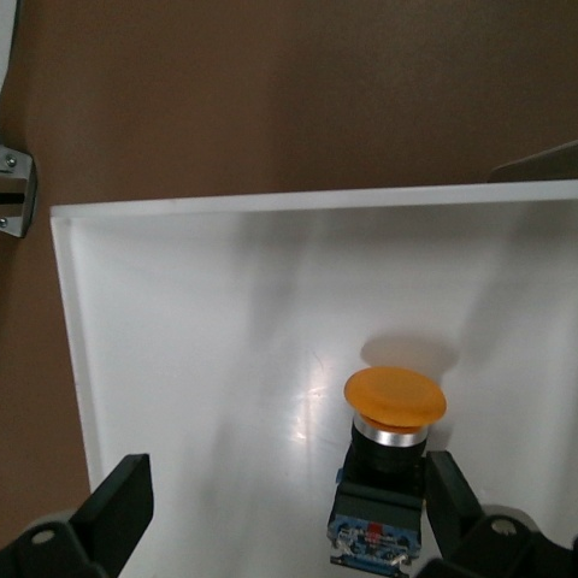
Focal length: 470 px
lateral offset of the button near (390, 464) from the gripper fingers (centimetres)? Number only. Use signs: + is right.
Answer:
3.8
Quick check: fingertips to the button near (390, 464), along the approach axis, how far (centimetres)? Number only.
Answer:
1.4
